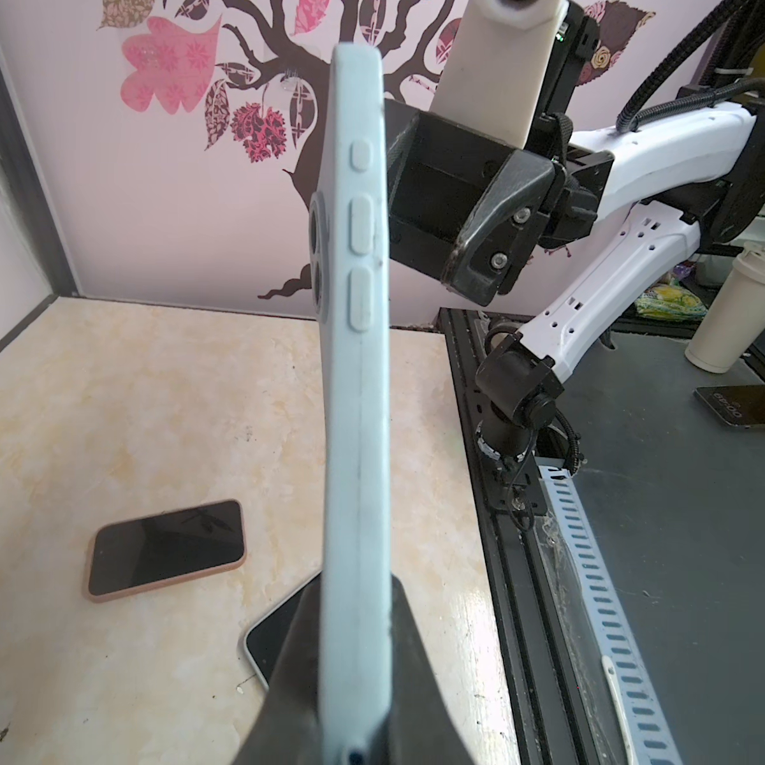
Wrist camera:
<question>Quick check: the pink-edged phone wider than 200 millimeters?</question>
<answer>no</answer>
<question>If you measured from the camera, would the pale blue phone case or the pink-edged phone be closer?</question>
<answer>the pale blue phone case</answer>
